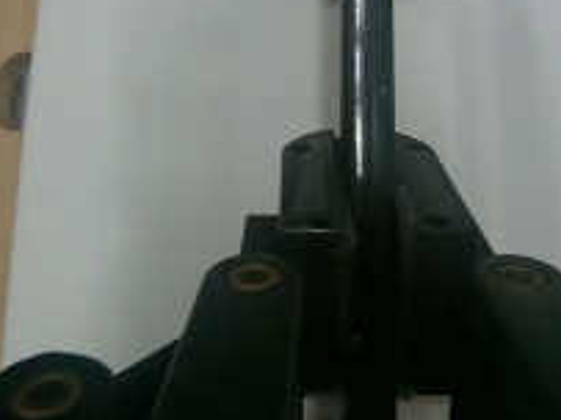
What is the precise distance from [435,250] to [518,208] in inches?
4.09

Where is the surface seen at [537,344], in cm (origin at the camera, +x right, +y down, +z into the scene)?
(2.7, 1.4, 6.4)

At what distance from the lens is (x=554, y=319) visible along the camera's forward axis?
0.221 feet

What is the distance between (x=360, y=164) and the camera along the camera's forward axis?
0.090 meters

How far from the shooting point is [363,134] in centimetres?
9.1

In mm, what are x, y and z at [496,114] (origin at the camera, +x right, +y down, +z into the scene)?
(64, -28, 174)

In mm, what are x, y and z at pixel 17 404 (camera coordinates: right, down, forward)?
(-26, 19, 61)

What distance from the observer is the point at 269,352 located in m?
0.064

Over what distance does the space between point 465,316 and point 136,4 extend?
0.565ft

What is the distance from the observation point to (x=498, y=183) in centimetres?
17.2

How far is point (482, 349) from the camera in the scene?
69 millimetres

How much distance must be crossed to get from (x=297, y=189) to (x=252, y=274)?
0.019 m

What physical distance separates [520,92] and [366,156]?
0.105 metres

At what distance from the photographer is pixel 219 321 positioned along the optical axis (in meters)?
0.069

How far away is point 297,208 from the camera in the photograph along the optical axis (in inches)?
3.42

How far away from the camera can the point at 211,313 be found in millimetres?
70

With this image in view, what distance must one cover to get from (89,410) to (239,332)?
1.7cm
